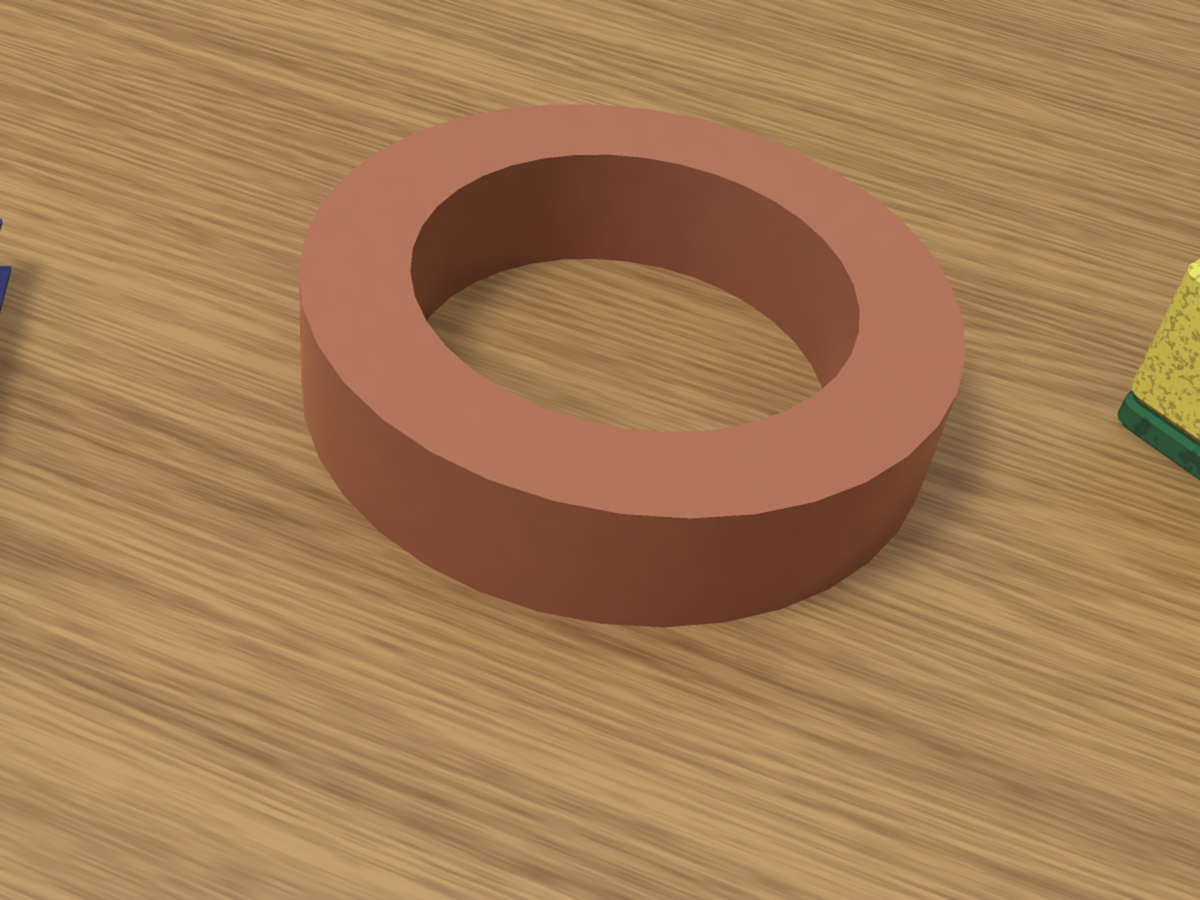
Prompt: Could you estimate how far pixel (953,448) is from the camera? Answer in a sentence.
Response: The camera sees pixel (953,448) at a depth of 0.263 metres.

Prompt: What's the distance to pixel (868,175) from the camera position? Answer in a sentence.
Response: The estimated depth of pixel (868,175) from the camera is 0.327 metres.

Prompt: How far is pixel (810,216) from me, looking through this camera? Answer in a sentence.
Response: From the lens, pixel (810,216) is about 0.269 metres away.

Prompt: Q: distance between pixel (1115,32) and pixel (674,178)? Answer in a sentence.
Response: The actual distance between pixel (1115,32) and pixel (674,178) is close to 0.182 metres.

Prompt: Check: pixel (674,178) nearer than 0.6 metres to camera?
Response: yes

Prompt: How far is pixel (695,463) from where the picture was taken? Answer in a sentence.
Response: In this image, the depth of pixel (695,463) is roughly 0.217 metres.

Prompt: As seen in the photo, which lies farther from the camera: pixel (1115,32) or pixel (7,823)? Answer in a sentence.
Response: From the camera's viewpoint, the farther of pixel (1115,32) and pixel (7,823) is pixel (1115,32).

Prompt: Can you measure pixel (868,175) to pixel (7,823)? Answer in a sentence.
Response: Going straight from pixel (868,175) to pixel (7,823) covers 0.222 metres.

